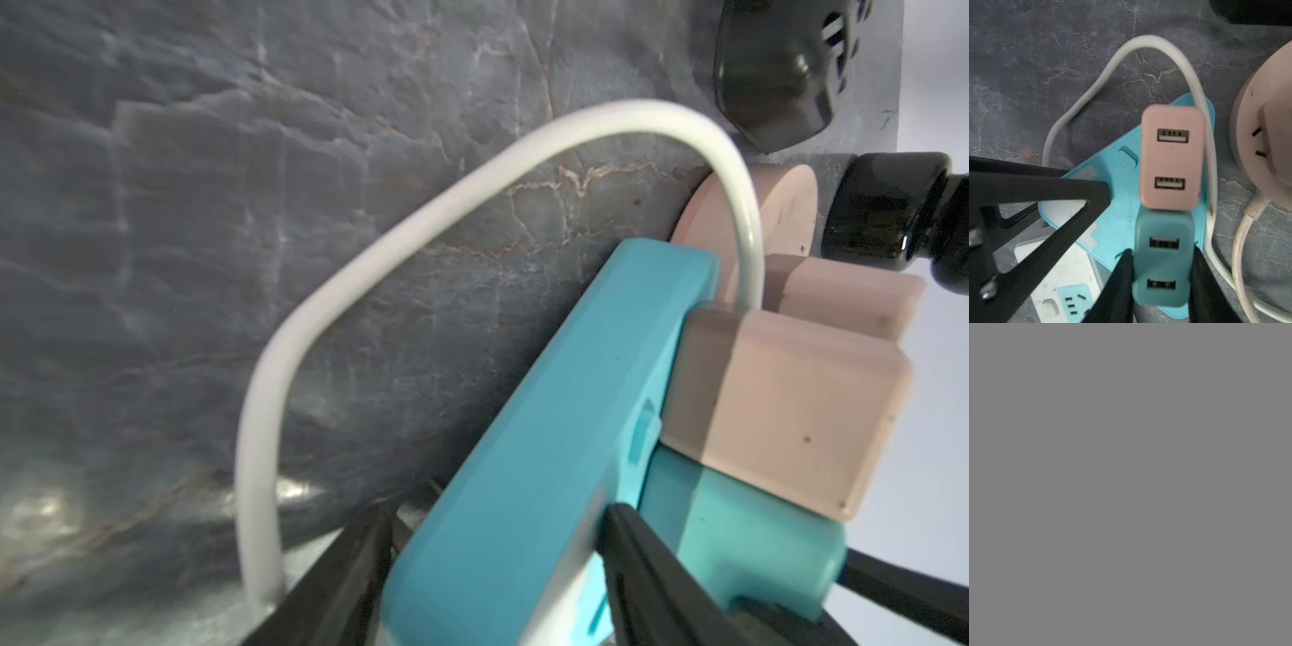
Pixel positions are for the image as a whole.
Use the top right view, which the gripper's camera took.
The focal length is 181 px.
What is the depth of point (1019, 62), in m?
0.172
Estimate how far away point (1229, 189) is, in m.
0.145
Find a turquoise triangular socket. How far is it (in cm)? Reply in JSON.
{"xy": [1111, 220], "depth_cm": 12.5}
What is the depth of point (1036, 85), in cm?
17.1
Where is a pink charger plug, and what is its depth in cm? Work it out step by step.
Pixel: (1171, 160)
Opposite edges: (1140, 156), (1203, 159)
Size in pixels = √((1203 − 1140)² + (159 − 156)²) = 63 px
Physical size ≈ 2.7 cm
Distance from the camera = focal length × physical size / size in pixels = 181 × 2.7 / 63 = 7.8 cm
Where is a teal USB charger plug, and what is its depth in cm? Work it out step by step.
Pixel: (1162, 243)
Opposite edges: (1160, 305), (1166, 210)
Size in pixels = √((1166 − 1160)² + (305 − 210)²) = 95 px
Physical size ≈ 4.0 cm
Distance from the camera = focal length × physical size / size in pixels = 181 × 4.0 / 95 = 7.6 cm
